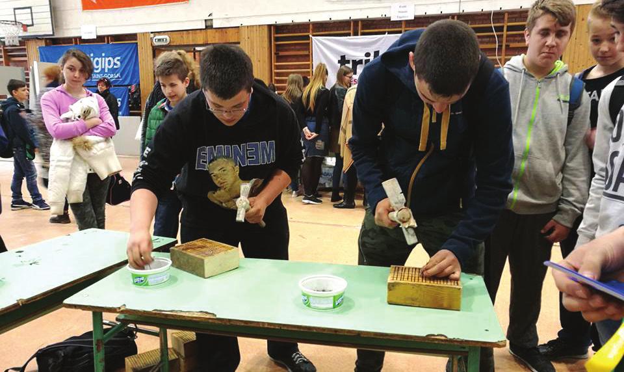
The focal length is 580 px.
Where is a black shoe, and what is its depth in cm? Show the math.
Location: (562, 350)
Endpoints: (537, 348), (587, 353)
Size in the image = √((587 - 537)² + (353 - 348)²) = 50 px
Actual size ≈ 23.7 cm
Distance = focal length × actual size / size in the image = 580 × 23.7 / 50 = 274.9 cm
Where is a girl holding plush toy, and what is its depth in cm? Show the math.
Location: (78, 142)
Endpoints: (71, 49), (86, 228)
Size in the image = √((86 - 71)² + (228 - 49)²) = 180 px
Actual size ≈ 113.2 cm
Distance = focal length × actual size / size in the image = 580 × 113.2 / 180 = 364.8 cm
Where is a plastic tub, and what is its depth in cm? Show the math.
Location: (322, 291)
Endpoints: (301, 291), (344, 291)
Size in the image = 344 - 301 = 43 px
Actual size ≈ 14.0 cm
Distance = focal length × actual size / size in the image = 580 × 14.0 / 43 = 188.8 cm
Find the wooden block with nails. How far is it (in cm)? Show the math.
Location: (422, 289)
Endpoints: (388, 281), (461, 298)
Size in the image = √((461 - 388)² + (298 - 281)²) = 75 px
Actual size ≈ 24.2 cm
Distance = focal length × actual size / size in the image = 580 × 24.2 / 75 = 187.1 cm
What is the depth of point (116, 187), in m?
3.90
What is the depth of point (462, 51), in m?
1.78
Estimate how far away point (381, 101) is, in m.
2.18
